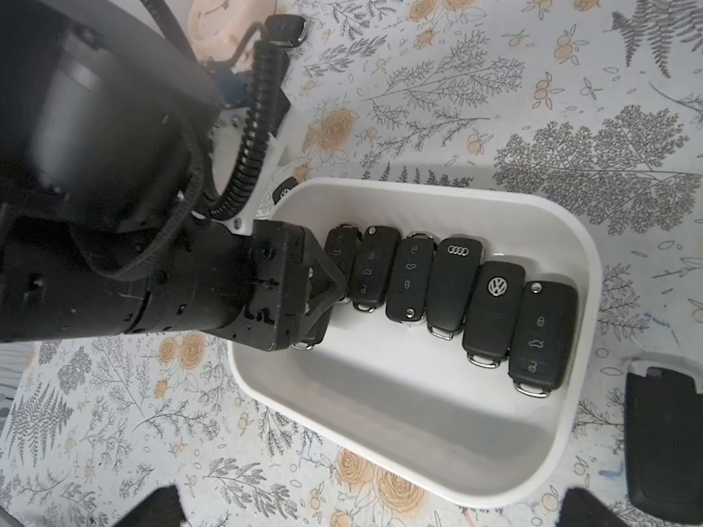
Of point (236, 46) and point (654, 457), is the latter farther from the camera? Reply YES or NO.
NO
the depth at point (625, 126)? A rough figure will do.
around 27 cm
What depth does the camera see point (532, 57) at? A rough figure will do.
around 33 cm
Estimate how far from the lens point (230, 388) is. A rough figure will do.
around 38 cm
Which is farther from the spot the photo was taken from, point (685, 363) or point (617, 261)?
point (617, 261)
How much distance lies between point (532, 57) and point (685, 363), point to point? A rough figure will do.
around 24 cm
Using depth, how far is point (654, 457) from point (236, 46)? A rough figure will do.
around 57 cm
How much is the distance from point (617, 261) to point (230, 388)? A rough figure will do.
around 34 cm
